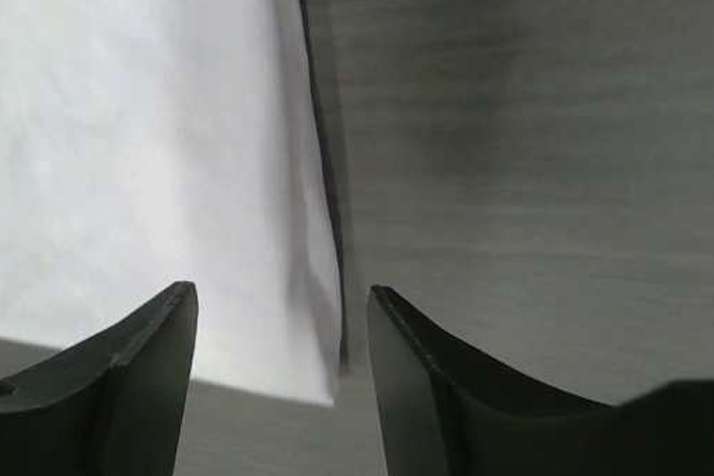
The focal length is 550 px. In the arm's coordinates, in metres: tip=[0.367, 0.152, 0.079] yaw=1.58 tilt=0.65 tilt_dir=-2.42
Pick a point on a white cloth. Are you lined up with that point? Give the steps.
White cloth: pixel (93, 60)
Spot straight below the gripper: (360, 215)
Offset right in the picture ≈ -0.102 m
Offset up in the picture ≈ 0.052 m
Picture right, in the arm's axes = (cos(yaw), sin(yaw)) = (cos(1.58), sin(1.58)) = (-0.009, 1.000)
Picture up, in the arm's axes = (-sin(yaw), cos(yaw)) = (-1.000, -0.009)
Move = offset right × picture right + offset up × picture up = -0.102 × (-0.009, 1.000) + 0.052 × (-1.000, -0.009) = (-0.051, -0.102) m
Goal = tip + move = (0.367, 0.152) + (-0.051, -0.102) = (0.316, 0.050) m
Distance to move = √((-0.051)² + (-0.102)²) = 0.114 m
Lined up (within 0.02 m)? 0.114 ≥ 0.02, so no
